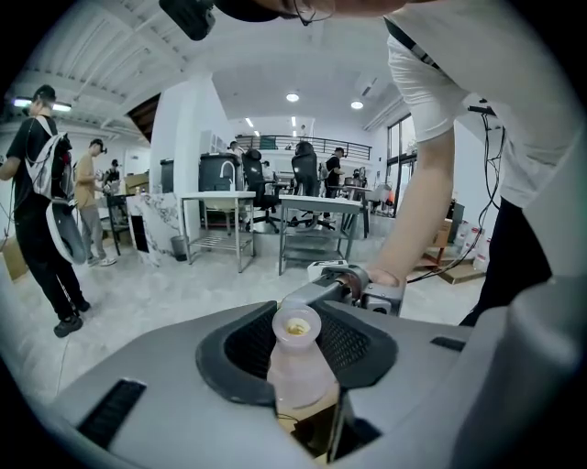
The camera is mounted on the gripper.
1. Find the distance between the point at 229,160 and the camera.
Approx. 1.65 metres
2. is the point at 199,166 behind the point at 330,202 depth-wise
Yes
3. depth from camera for the point at 271,221
Approx. 1.88 metres
4. What's the depth to the point at 199,268?
Approx. 1.33 metres
5. Which object, the point at 231,137 or the point at 197,212, has more distance to the camera?
The point at 231,137
